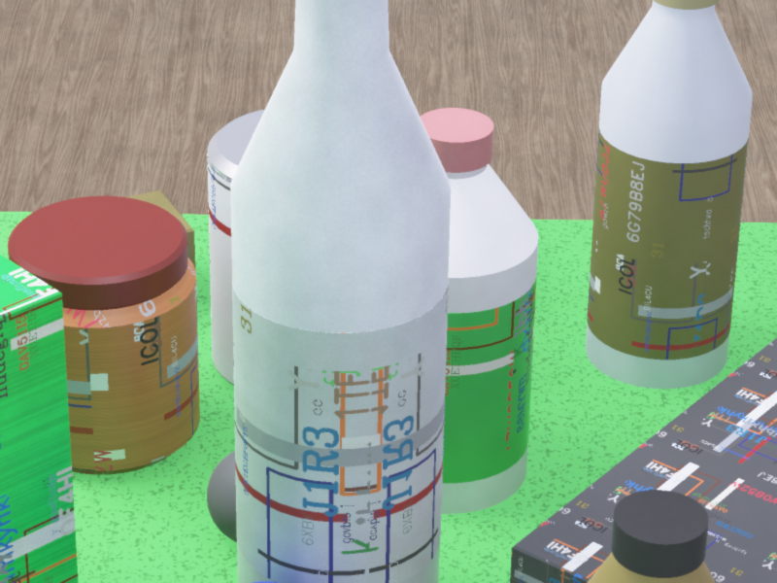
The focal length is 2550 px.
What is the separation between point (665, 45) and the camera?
3.453 feet

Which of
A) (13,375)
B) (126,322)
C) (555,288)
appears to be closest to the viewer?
(13,375)

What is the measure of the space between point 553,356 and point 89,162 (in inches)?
76.34

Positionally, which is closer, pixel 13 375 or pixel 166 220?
pixel 13 375

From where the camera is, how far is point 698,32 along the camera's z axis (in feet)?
3.45

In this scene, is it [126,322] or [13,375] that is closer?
[13,375]

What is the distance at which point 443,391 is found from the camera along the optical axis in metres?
0.91

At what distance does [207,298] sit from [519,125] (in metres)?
1.97

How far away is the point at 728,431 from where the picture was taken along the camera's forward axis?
984mm

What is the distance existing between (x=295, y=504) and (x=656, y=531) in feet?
0.51

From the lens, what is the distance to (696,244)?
108.3 centimetres

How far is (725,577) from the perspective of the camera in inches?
35.54

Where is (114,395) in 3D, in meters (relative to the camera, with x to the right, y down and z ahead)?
(-0.111, 0.042, 1.028)

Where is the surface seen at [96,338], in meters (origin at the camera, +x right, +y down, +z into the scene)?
(-0.116, 0.019, 1.014)

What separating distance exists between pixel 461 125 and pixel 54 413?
20.6 centimetres

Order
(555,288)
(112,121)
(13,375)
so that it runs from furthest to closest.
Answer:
(112,121)
(555,288)
(13,375)

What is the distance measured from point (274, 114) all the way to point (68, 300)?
189 millimetres

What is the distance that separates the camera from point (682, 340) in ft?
3.63

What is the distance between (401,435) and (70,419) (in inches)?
7.65

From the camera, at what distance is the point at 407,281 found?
0.86 m

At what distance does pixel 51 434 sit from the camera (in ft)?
2.89

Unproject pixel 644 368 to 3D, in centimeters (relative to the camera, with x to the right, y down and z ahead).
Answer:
(11.2, 3.4, 111.4)

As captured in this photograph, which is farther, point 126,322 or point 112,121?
point 112,121
